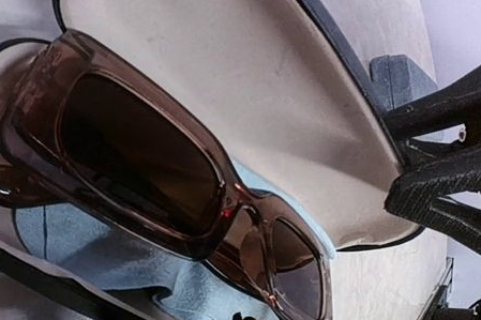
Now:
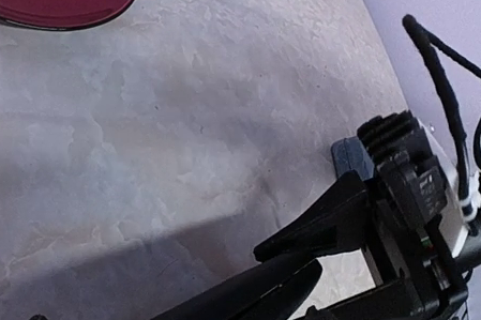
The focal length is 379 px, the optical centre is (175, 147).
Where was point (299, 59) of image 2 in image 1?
out of view
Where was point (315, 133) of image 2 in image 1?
[356, 40]
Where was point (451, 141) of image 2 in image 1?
hidden
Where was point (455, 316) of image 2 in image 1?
[445, 283]
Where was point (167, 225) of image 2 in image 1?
hidden
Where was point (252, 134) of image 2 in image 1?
hidden
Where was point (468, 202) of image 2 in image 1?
out of view
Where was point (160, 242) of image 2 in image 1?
hidden
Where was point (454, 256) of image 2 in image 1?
out of view
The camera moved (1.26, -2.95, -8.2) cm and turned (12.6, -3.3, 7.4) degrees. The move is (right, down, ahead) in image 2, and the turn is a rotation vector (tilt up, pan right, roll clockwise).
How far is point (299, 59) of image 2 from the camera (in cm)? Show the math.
Same point in image 1: out of view, so can't triangulate
Depth ~ 39.0 cm
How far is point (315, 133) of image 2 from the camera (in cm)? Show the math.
Same point in image 1: (356, 40)
Lens distortion: too large to triangulate
Depth ~ 35.7 cm
